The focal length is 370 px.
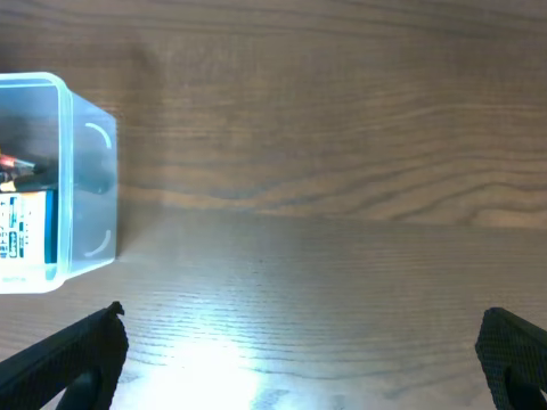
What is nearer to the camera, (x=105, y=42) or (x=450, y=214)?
(x=450, y=214)

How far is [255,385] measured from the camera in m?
0.386

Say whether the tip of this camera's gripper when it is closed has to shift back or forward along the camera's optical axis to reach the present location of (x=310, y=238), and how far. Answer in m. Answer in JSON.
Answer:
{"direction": "forward", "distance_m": 0.288}

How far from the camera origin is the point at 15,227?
1.325 feet

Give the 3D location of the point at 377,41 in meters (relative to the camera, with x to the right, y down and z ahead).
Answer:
(0.110, -0.171, 0.379)

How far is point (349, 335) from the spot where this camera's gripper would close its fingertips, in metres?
0.304

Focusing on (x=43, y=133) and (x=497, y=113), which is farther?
(x=43, y=133)

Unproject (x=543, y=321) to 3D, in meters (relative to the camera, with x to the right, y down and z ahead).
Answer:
(0.266, 0.115, 0.345)

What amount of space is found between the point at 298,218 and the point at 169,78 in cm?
20.8

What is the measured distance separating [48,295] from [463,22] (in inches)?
20.97

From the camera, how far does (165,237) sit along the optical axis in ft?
1.332

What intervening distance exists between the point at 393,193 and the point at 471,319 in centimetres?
14.8

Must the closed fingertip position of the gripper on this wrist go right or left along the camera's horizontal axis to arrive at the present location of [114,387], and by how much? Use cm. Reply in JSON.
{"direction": "left", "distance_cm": 4.6}

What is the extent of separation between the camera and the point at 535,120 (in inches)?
13.88

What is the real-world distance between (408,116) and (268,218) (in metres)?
0.179

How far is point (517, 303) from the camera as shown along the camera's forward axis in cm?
34.9

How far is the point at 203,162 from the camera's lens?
0.402 meters

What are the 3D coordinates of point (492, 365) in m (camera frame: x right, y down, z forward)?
(0.053, 0.039, 0.085)

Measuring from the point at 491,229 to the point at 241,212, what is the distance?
256mm

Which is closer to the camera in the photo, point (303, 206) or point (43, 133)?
point (303, 206)

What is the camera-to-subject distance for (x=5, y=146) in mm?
433

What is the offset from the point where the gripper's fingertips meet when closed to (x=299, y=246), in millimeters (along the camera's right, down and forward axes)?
(21, 9, 289)

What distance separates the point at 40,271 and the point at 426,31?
474mm

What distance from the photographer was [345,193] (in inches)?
14.90

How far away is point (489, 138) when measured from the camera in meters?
0.359
